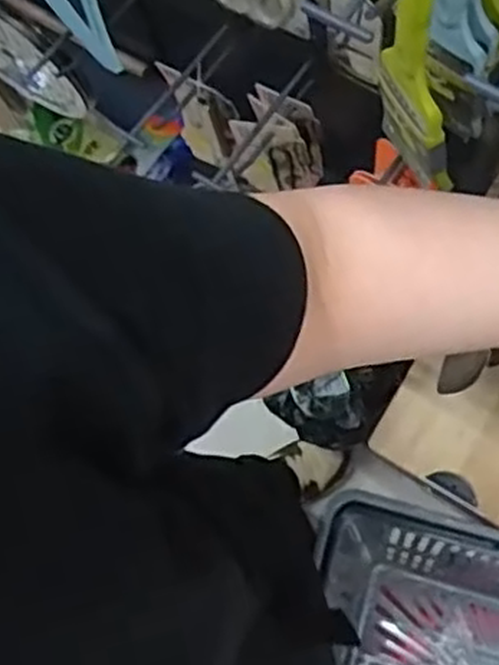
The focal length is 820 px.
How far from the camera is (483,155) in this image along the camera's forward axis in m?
0.69

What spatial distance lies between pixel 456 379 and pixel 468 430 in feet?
1.19

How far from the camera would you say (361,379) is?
1325mm

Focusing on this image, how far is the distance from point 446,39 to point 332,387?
0.82 meters

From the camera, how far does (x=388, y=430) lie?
134.3cm

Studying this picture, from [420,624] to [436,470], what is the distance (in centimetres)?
37.9

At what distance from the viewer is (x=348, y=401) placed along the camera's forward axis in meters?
1.32

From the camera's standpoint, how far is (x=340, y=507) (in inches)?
30.85

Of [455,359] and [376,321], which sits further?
[455,359]

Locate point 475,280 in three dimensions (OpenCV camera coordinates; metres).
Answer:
(0.125, -0.028, 0.442)

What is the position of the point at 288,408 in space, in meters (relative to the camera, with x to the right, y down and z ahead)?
(0.066, 0.120, 1.348)

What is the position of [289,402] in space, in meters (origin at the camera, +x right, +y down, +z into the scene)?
(0.068, 0.110, 1.343)

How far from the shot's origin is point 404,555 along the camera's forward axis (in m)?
0.90

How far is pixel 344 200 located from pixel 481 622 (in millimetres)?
700

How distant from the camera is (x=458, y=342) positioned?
46.2 centimetres

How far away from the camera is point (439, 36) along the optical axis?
54.7 cm

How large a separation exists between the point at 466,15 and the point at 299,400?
882 mm

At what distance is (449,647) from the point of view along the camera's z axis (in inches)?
38.11

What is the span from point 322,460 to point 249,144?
2.599ft
